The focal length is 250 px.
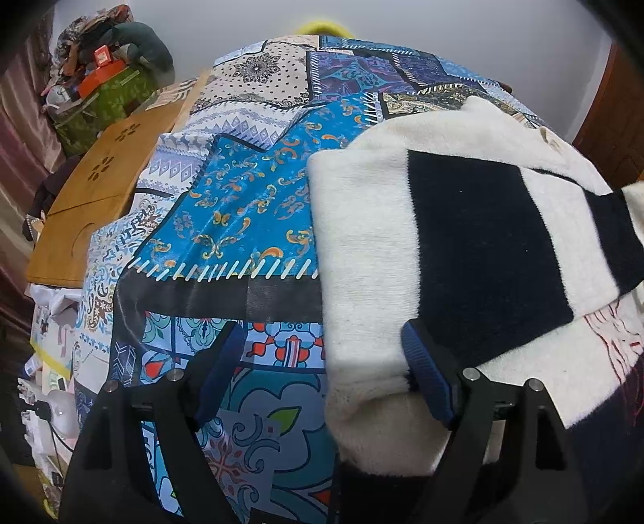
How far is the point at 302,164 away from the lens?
0.20 metres

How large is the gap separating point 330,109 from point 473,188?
17.6cm

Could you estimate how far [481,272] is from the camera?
0.11 metres

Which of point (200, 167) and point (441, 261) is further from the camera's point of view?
point (200, 167)

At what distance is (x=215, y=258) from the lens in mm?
170

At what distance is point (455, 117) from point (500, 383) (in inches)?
7.79

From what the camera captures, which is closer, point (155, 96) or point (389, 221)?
point (389, 221)

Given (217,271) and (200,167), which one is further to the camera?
(200,167)

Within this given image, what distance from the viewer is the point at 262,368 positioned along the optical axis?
0.412ft

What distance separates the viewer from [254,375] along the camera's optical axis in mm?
123

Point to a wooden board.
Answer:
(100, 189)

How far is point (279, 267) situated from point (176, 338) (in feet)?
0.31

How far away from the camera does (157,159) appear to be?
26.0 cm

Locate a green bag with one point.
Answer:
[105, 93]

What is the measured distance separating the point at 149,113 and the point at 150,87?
896mm

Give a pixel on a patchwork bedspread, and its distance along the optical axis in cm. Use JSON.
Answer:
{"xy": [250, 201], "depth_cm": 19.0}

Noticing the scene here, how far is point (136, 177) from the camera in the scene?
31.0 centimetres

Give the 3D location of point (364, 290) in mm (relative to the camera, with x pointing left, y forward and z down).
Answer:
(-20, 117, 15)

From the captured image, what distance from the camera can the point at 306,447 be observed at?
89 millimetres

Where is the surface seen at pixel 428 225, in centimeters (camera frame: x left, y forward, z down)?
(-6.1, 13.2, -2.0)
